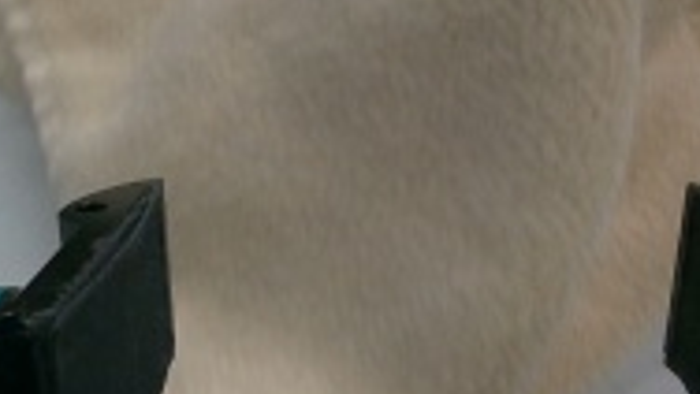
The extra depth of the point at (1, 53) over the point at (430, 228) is 4.5 centimeters.
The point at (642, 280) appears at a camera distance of 16.2 centimeters.
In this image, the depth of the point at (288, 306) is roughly 15.0 centimeters.
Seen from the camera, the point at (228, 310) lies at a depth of 15.2 centimeters.
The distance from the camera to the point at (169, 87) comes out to 14.9 centimeters.
